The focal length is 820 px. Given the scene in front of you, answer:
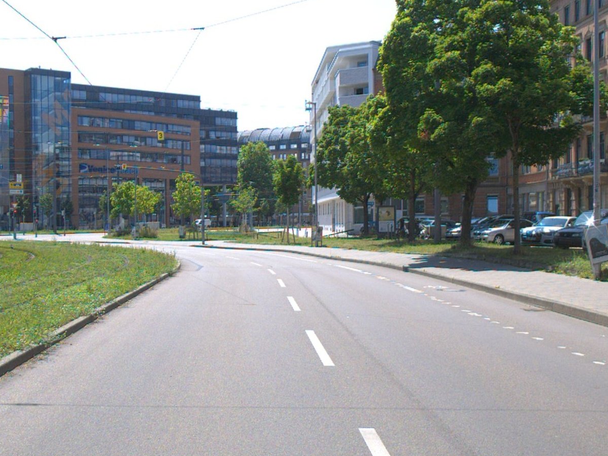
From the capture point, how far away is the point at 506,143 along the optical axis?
3010cm

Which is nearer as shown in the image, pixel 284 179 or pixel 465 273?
pixel 465 273

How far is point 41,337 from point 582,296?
37.3ft

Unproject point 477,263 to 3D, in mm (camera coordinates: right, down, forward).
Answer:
(6359, 1236, 30566)

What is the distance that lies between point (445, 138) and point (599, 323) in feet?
51.5

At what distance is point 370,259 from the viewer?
37.1 m

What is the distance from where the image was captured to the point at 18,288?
1803cm

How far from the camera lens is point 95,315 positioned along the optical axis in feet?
41.5

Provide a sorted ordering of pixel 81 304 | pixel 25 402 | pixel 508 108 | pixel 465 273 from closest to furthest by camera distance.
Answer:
1. pixel 25 402
2. pixel 81 304
3. pixel 465 273
4. pixel 508 108

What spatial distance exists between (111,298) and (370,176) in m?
37.3

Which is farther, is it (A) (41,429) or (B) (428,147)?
(B) (428,147)

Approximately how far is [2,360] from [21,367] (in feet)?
0.72

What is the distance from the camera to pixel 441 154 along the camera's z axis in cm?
3480

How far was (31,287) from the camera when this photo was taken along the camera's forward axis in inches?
721

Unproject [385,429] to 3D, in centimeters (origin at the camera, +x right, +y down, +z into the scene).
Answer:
(64, 150, 650)

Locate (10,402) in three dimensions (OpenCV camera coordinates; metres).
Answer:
(-2.54, 1.45, 7.01)

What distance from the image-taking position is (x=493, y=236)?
43866 millimetres

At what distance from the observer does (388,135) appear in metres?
32.9

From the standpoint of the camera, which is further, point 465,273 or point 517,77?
point 517,77

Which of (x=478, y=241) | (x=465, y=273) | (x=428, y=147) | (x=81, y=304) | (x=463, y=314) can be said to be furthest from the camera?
(x=478, y=241)

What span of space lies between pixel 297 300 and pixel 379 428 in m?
11.1

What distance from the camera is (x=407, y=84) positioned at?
3303cm

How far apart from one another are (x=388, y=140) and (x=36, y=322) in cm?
2295
